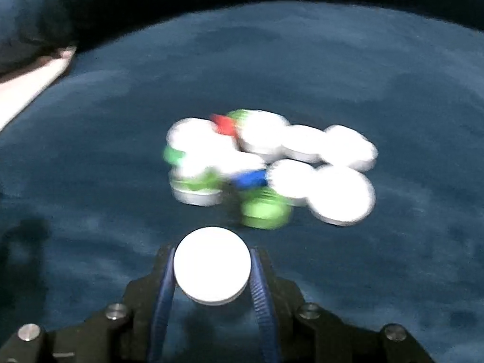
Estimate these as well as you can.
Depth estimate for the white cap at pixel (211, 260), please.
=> 0.114 metres
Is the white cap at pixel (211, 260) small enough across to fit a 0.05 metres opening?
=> yes
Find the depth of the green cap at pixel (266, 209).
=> 0.178 metres
